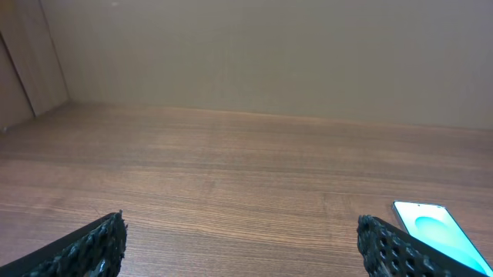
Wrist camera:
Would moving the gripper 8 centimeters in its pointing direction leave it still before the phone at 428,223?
Yes
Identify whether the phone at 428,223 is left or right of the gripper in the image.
Right
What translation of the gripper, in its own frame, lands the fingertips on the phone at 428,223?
Right by 23.5 centimeters / down by 16.6 centimeters / forward by 16.8 centimeters
